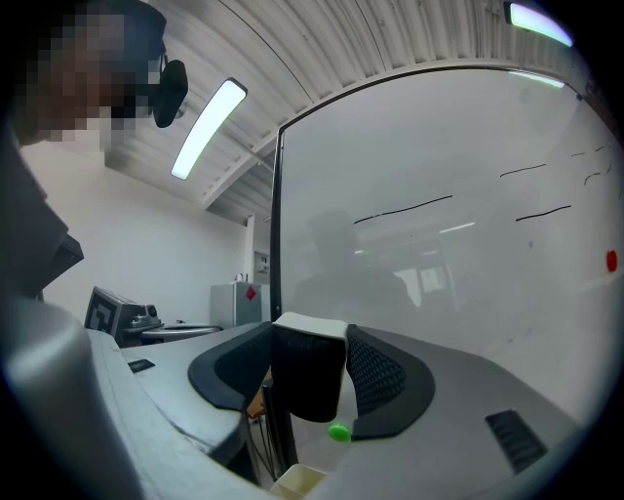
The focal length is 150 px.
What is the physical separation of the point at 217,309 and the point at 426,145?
2652 millimetres

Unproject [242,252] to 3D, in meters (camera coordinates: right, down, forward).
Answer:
(-1.464, 0.080, 2.934)

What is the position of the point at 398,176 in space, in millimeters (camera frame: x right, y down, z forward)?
(116, -97, 170)

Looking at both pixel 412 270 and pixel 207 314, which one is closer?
pixel 412 270

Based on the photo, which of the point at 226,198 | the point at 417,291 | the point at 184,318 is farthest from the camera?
the point at 226,198

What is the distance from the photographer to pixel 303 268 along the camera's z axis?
207 millimetres

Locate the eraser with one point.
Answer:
(307,375)

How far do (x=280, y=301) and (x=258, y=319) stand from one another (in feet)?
7.786

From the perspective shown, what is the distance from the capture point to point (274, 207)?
0.902 ft

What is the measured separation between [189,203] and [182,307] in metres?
1.797

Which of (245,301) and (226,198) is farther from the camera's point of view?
(226,198)

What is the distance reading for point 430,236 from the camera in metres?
0.136

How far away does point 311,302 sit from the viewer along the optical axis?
7.39 inches

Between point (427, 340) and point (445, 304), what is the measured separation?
41 mm

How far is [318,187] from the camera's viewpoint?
9.21 inches

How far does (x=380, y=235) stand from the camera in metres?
0.165

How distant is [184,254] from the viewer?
6.456 feet

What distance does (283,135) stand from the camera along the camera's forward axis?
0.358m
